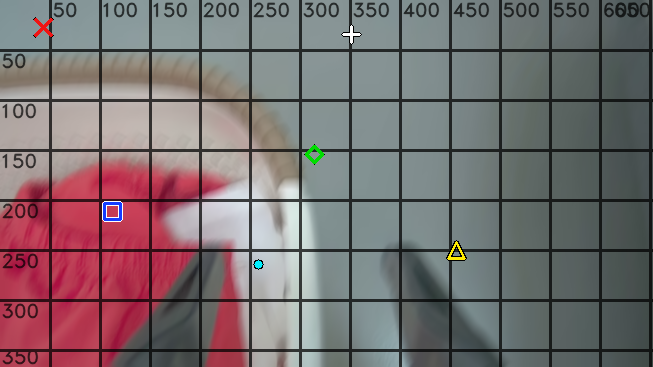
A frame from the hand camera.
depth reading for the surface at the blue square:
20.2 cm
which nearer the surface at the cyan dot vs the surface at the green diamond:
the surface at the cyan dot
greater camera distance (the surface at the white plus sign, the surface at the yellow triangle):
the surface at the white plus sign
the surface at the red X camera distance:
52.5 cm
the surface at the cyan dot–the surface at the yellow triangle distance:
23.1 cm
